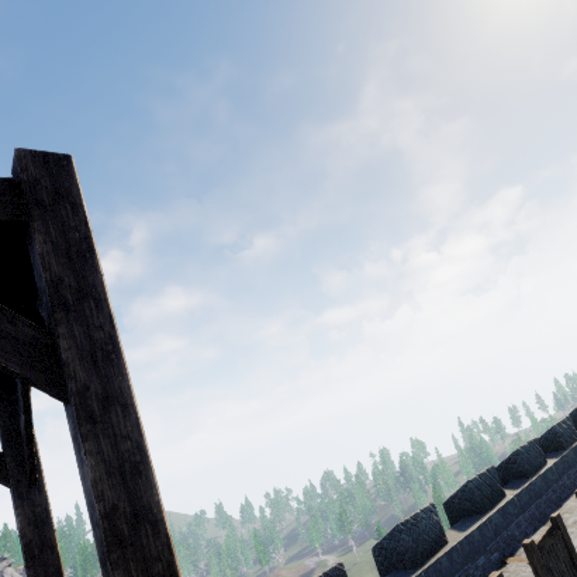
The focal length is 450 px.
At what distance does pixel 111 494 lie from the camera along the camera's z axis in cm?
254

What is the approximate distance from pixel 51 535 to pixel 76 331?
404cm

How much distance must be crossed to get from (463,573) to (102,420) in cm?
992

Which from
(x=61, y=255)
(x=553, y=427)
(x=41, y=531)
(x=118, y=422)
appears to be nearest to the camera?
(x=118, y=422)

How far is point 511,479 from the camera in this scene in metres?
12.8

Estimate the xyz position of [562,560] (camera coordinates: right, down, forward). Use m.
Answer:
(4.07, 4.07, 5.83)

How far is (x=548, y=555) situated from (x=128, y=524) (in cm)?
620

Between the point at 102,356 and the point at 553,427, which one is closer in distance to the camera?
the point at 102,356

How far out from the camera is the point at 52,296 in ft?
9.54

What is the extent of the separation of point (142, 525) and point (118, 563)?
205mm

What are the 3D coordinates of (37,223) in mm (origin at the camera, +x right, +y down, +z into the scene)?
(-1505, -369, 3075)

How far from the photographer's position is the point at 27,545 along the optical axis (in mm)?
5359

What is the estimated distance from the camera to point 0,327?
9.13 feet

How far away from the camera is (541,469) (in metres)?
12.7

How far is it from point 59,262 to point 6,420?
153 inches

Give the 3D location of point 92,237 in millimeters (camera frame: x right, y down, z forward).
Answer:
(-1248, -303, 3213)

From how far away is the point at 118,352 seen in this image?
9.63ft

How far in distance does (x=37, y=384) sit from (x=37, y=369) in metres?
0.09

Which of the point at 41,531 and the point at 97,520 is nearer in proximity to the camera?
the point at 97,520

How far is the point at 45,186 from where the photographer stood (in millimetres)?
3219

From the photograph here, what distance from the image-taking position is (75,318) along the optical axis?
9.53 ft

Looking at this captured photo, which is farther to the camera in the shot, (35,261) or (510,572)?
(510,572)

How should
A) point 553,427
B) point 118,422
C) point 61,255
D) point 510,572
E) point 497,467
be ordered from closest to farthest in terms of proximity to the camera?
point 118,422 → point 61,255 → point 510,572 → point 497,467 → point 553,427
